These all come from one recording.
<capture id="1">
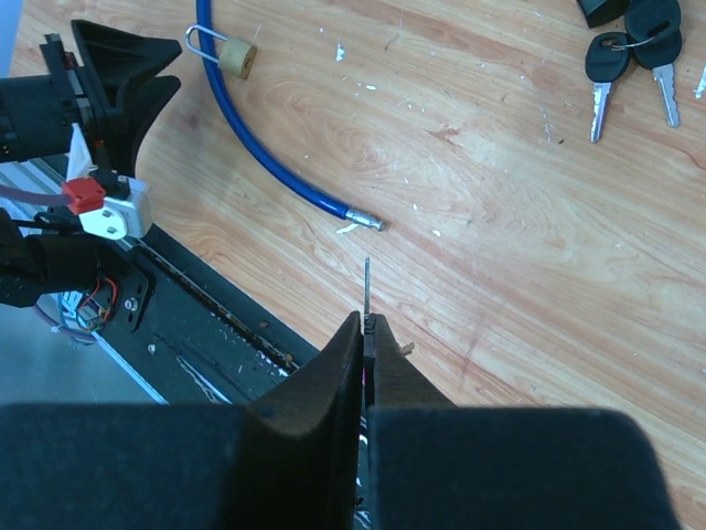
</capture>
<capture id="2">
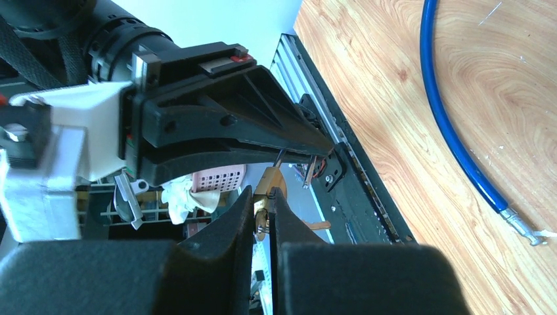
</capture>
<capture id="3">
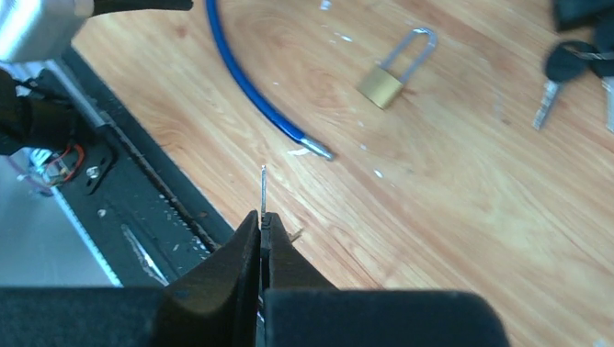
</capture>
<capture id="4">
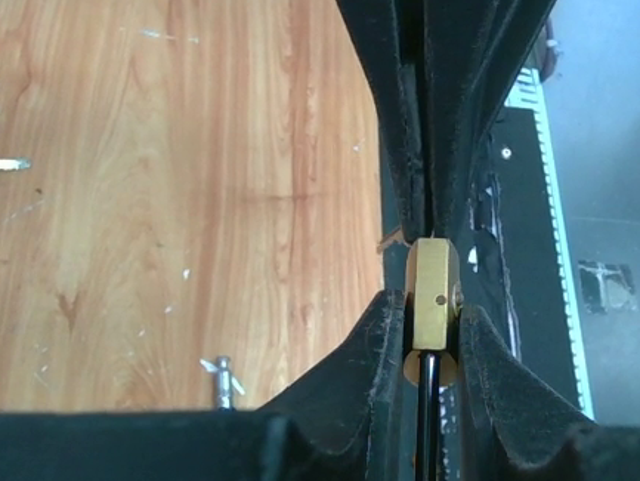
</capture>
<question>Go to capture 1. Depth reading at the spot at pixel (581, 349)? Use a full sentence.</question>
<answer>The spot at pixel (581, 349) lies at roughly 29.8 centimeters from the camera.</answer>
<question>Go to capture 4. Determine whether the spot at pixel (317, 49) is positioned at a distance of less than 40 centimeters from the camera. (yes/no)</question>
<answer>no</answer>
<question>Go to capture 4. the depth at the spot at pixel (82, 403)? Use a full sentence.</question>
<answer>The depth at the spot at pixel (82, 403) is 40.0 centimeters.</answer>
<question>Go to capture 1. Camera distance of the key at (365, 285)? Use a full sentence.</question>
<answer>Relative to the camera, the key at (365, 285) sits at a depth of 34.5 centimeters.</answer>
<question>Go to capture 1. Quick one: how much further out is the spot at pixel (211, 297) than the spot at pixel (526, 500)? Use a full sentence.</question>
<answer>From the camera, the spot at pixel (211, 297) is more distant than the spot at pixel (526, 500) by 46.2 centimeters.</answer>
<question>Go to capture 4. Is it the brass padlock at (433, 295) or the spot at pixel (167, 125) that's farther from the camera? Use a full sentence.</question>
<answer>Of the brass padlock at (433, 295) and the spot at pixel (167, 125), the more distant from the viewpoint is the spot at pixel (167, 125).</answer>
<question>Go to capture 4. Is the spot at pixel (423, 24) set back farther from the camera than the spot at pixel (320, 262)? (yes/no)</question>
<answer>no</answer>
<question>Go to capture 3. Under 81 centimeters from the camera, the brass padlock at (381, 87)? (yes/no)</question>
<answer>yes</answer>
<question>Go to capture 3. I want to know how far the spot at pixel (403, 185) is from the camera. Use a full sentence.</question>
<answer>The camera sees the spot at pixel (403, 185) at a depth of 33.4 centimeters.</answer>
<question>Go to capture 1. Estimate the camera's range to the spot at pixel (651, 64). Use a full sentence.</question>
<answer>The depth at the spot at pixel (651, 64) is 26.1 centimeters.</answer>
